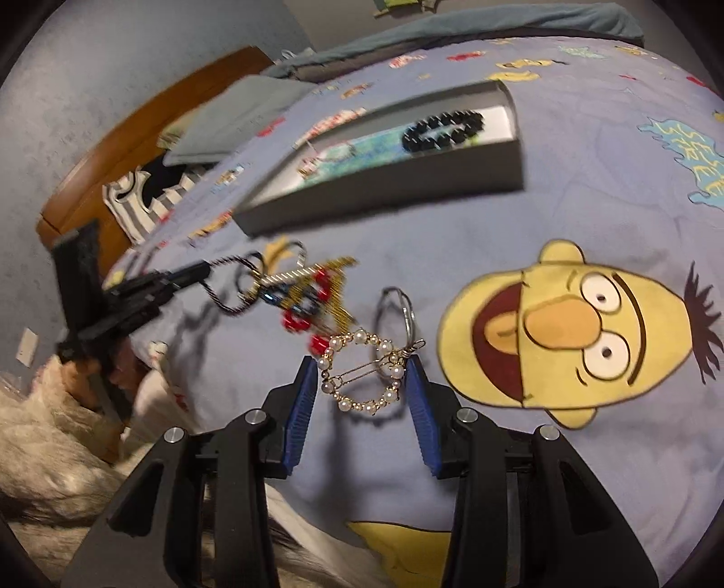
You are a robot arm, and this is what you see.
Operator: Where in the image can you see the round pearl brooch?
Robot: (362, 376)
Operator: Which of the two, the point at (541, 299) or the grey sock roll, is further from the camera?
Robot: This image doesn't seem to have a grey sock roll in it.
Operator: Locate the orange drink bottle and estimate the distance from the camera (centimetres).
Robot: This image doesn't seem to have an orange drink bottle in it.
